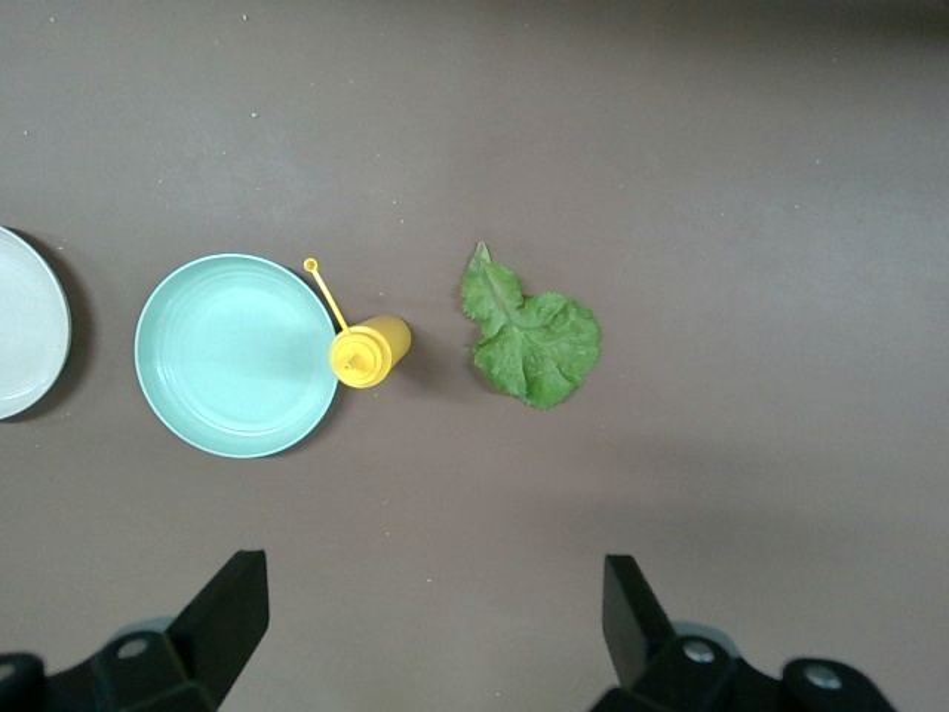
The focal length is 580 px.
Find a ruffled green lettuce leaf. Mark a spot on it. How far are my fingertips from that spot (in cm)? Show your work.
Where the fingertips would meet: at (440, 567), depth ≈ 16.4 cm
Ruffled green lettuce leaf: at (533, 334), depth ≈ 55.9 cm
Ahead = object depth - fingertip depth = 55.9 - 16.4 = 39.5 cm
Right of the fingertips ≈ 6.4 cm
Down from the fingertips ≈ -8.3 cm
Straight-line distance = √(ahead² + right² + down²) = √(39.5² + 6.4² + (-8.3)²) = 40.9 cm
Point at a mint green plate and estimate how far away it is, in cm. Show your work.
Position in the image: (235, 352)
Edges: (236, 254), (236, 457)
Size in pixels = 457 - 254 = 203 px
True size ≈ 19.8 cm
Depth = focal length · true size / size in pixels = 580 · 19.8 / 203 = 56.6 cm
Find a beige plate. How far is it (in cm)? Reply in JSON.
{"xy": [22, 340], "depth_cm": 56.2}
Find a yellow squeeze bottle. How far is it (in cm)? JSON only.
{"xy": [368, 352], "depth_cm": 42.1}
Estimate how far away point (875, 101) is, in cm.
54.8
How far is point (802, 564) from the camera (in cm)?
60.6
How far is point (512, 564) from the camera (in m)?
0.606
